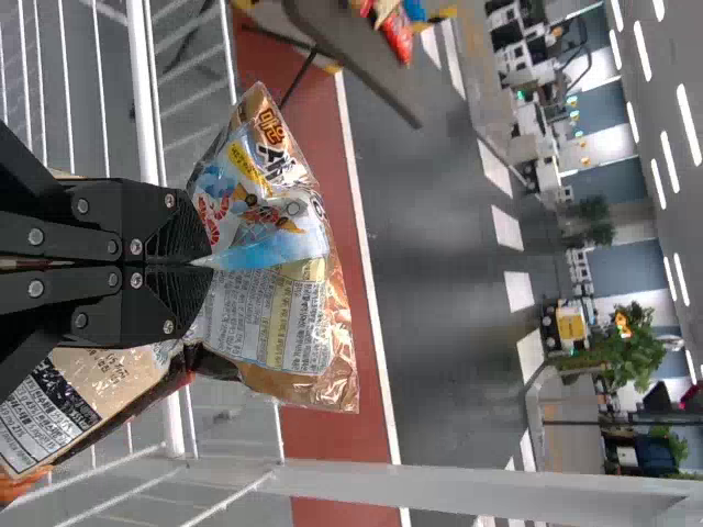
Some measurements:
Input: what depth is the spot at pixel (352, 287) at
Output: Roughly 2.32 m from the viewpoint.
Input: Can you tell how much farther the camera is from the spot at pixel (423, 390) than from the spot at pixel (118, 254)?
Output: About 2.68 m.
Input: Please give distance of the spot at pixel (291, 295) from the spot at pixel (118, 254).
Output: Estimated: 0.07 m.
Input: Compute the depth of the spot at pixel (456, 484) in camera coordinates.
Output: 0.21 m or so.
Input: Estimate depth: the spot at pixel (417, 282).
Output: Depth: 3.00 m.
